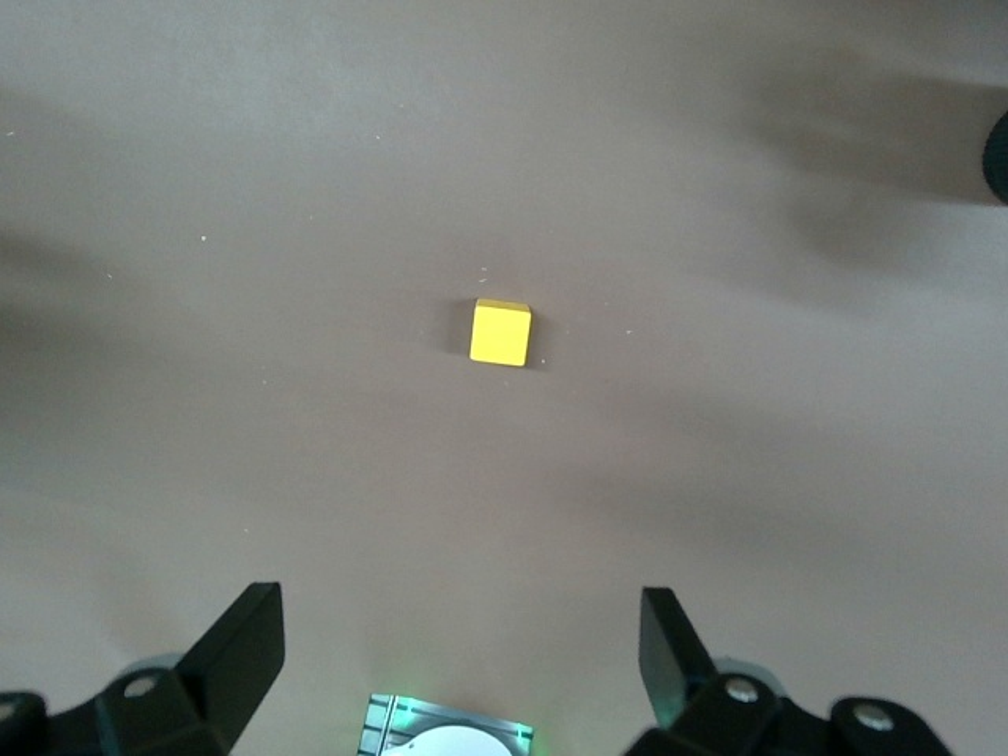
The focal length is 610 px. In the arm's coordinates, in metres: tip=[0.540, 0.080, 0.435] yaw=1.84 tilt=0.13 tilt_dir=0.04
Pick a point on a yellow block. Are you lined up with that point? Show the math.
Yellow block: at (501, 323)
Spot straight below the gripper: (504, 343)
Gap right in the picture ≈ -0.002 m
Gap up in the picture ≈ 0.018 m
Picture right, in the arm's axes = (cos(yaw), sin(yaw)) = (cos(1.84), sin(1.84)) = (-0.266, 0.964)
Picture up, in the arm's axes = (-sin(yaw), cos(yaw)) = (-0.964, -0.266)
Move = gap right × picture right + gap up × picture up = -0.002 × (-0.266, 0.964) + 0.018 × (-0.964, -0.266) = (-0.017, -0.007) m
New position = tip + move = (0.540, 0.080) + (-0.017, -0.007) = (0.523, 0.073) m
Length of the move = √((-0.017)² + (-0.007)²) = 0.018 m
Lined up (within 0.02 m)? 0.018 < 0.02, so yes
